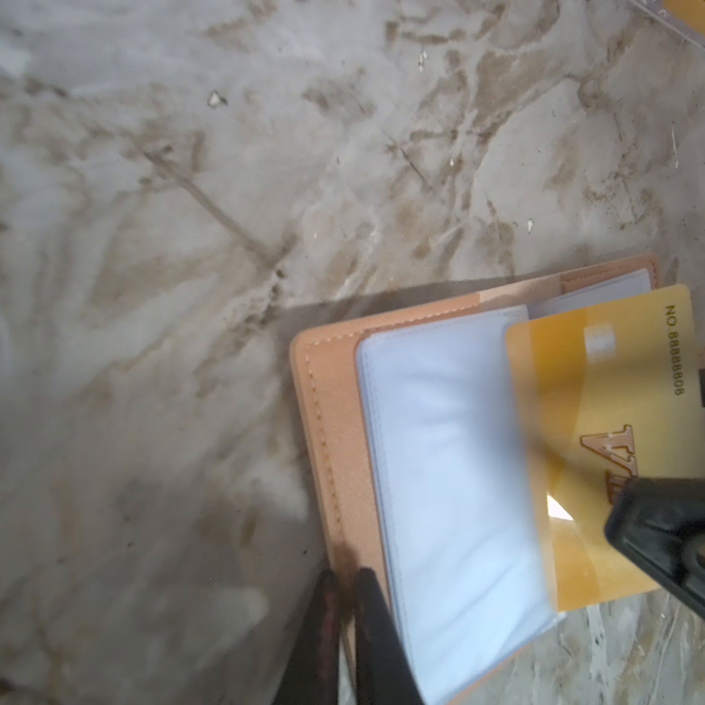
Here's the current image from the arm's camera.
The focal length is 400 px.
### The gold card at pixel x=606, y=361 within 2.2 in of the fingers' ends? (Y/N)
N

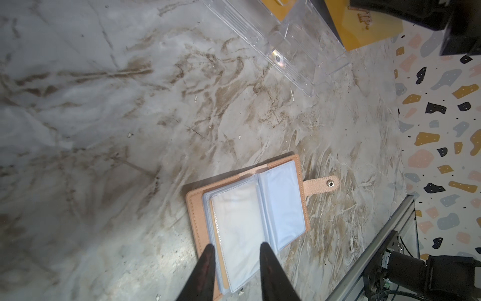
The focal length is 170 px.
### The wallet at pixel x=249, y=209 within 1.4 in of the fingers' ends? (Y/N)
N

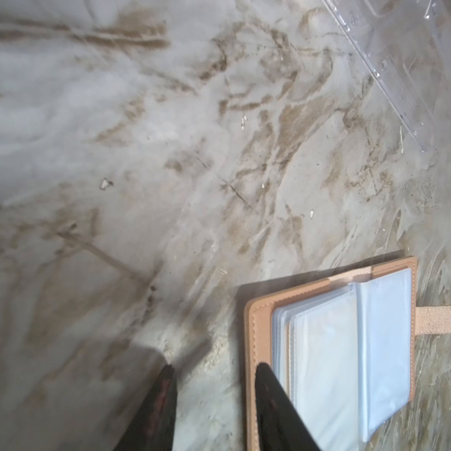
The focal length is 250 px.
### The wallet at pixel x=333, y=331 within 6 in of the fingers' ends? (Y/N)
Y

